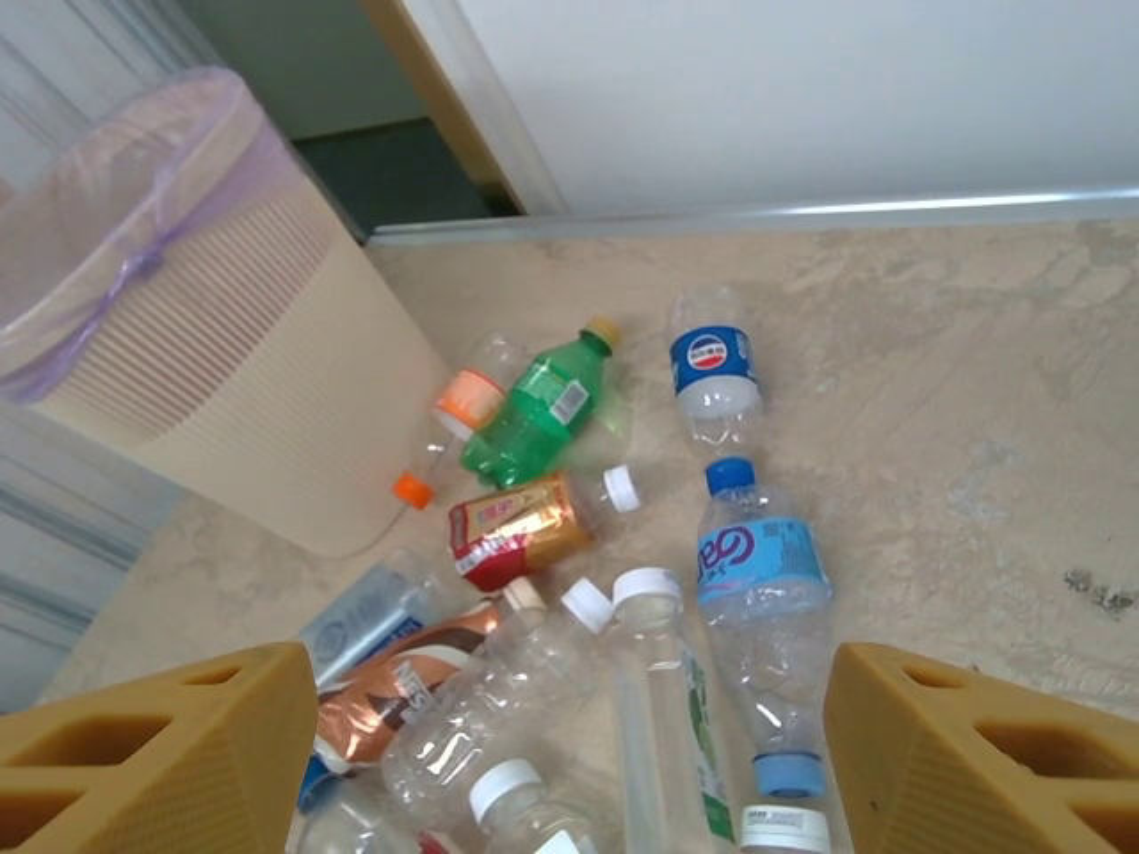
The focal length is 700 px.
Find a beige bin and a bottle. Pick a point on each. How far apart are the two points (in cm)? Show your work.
Beige bin: pixel (196, 315), depth ≈ 41.1 cm
Bottle: pixel (678, 813), depth ≈ 32.5 cm
Gap across the image ≈ 36.6 cm
Depth gap = 41.1 - 32.5 = 8.6 cm
Distance = √(gap across the image² + depth gap²) = √(36.6² + 8.6²) = 37.6 cm
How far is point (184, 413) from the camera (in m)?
0.433
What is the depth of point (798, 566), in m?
0.375
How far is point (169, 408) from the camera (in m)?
0.426
